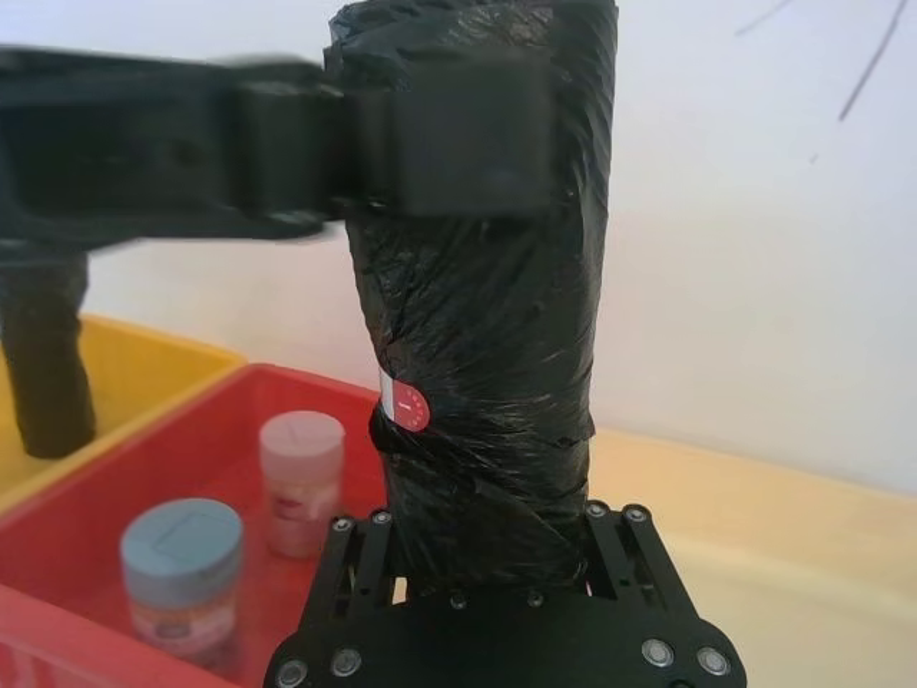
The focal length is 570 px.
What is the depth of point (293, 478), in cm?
31.8
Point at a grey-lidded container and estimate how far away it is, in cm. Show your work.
Location: (182, 545)
Edges: (125, 578), (236, 584)
Size in the image = √((236 − 125)² + (584 − 578)²) = 111 px
Real size ≈ 4.4 cm
Distance = focal length × real size / size in the image = 570 × 4.4 / 111 = 22.6 cm
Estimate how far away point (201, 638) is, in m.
0.246
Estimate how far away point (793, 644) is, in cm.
32.5
